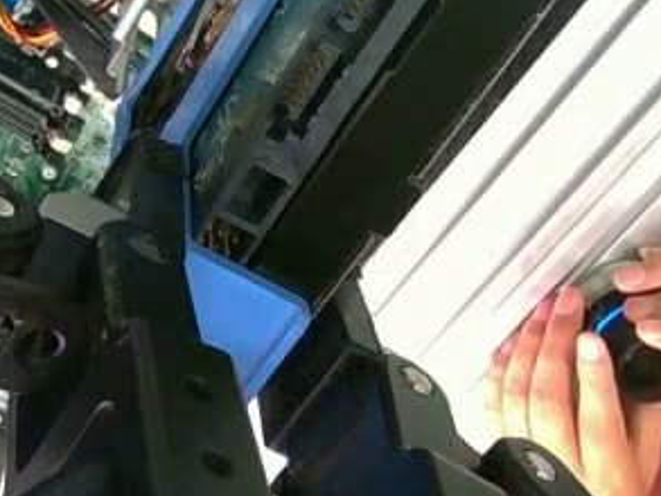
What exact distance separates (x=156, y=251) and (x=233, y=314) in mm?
17

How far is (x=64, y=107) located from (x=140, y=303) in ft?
1.034

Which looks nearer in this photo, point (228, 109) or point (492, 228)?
point (228, 109)

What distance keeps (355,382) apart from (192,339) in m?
0.035

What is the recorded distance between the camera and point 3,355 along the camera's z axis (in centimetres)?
10.3

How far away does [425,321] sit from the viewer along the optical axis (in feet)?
1.726

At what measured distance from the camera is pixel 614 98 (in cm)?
47.5

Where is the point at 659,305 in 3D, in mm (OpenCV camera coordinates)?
(164, 30, 488)

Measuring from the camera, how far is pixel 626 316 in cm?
49.7

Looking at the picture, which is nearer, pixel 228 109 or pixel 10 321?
pixel 10 321

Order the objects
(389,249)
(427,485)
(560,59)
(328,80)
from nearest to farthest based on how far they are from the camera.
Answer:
1. (427,485)
2. (328,80)
3. (560,59)
4. (389,249)

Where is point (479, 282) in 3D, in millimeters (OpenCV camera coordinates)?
(81, 20, 519)

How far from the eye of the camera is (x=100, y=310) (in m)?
0.103

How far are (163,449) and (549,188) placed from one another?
0.439 meters

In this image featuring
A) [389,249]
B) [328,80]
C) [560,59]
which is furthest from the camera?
[389,249]

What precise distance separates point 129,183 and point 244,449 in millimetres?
62

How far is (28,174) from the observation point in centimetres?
42.5

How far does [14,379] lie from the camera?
0.340ft

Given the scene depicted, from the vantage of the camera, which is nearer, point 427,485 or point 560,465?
point 427,485

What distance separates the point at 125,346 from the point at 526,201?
42.6 centimetres

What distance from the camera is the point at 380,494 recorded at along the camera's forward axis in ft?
0.351

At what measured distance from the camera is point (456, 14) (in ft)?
0.386

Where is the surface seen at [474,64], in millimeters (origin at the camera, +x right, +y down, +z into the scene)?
(18, -23, 121)
